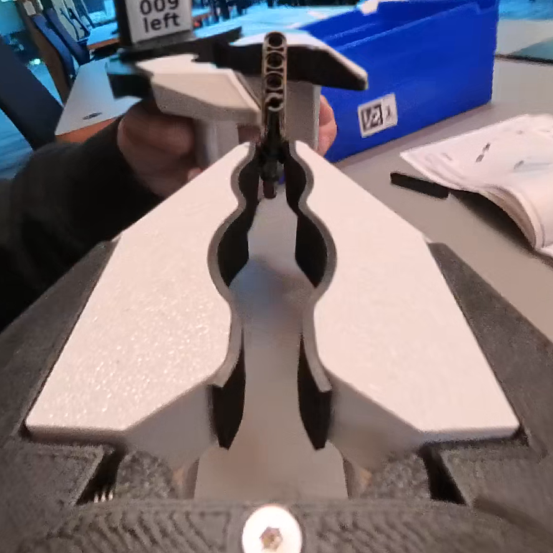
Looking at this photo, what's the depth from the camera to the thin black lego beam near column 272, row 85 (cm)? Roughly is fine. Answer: 13
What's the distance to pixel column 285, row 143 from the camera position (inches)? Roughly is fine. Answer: 5
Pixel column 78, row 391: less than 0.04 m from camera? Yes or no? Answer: No
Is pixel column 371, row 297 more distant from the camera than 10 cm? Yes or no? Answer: No
